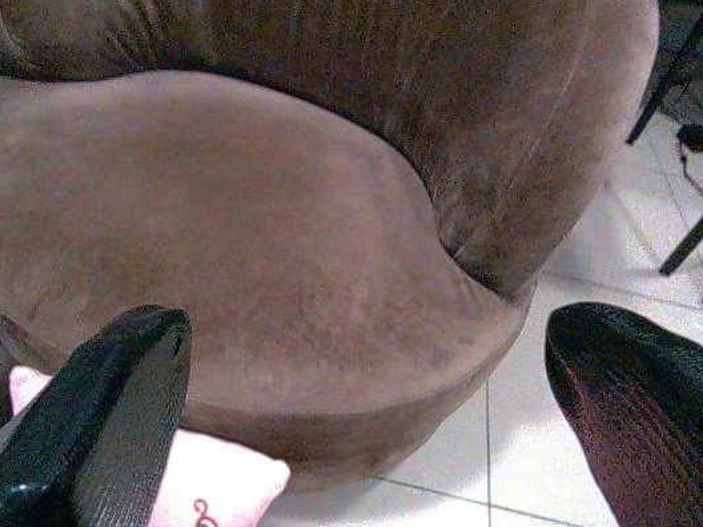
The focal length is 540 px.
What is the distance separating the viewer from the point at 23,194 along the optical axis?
22.52 inches

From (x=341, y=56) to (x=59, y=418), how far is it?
78.8cm

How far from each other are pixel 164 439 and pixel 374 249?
539 millimetres

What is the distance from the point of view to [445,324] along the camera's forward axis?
0.593m

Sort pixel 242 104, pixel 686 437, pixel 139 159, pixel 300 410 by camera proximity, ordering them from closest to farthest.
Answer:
pixel 686 437 < pixel 300 410 < pixel 139 159 < pixel 242 104

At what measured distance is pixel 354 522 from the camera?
0.793m

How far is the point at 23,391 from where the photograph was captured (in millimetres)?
493

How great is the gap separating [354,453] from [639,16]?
0.546 metres

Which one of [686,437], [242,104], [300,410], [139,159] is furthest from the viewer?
[242,104]

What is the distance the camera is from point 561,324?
3.91 inches

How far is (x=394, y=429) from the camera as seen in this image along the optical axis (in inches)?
23.37

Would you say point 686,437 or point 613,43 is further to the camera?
point 613,43

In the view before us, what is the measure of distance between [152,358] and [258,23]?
2.670ft

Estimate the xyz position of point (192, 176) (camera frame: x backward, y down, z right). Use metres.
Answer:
(-0.624, -0.102, -0.187)

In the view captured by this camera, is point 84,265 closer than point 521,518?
Yes

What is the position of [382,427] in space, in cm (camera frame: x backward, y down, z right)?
(-57.7, 17.7, 3.3)

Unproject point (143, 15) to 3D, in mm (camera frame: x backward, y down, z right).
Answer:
(-780, -363, -306)

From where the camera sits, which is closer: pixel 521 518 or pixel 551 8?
pixel 551 8

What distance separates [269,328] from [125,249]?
171mm

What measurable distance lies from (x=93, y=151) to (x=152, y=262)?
0.186 meters

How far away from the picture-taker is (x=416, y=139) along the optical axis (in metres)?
0.757

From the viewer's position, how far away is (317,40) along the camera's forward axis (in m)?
0.786

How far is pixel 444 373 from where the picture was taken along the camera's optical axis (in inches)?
22.47
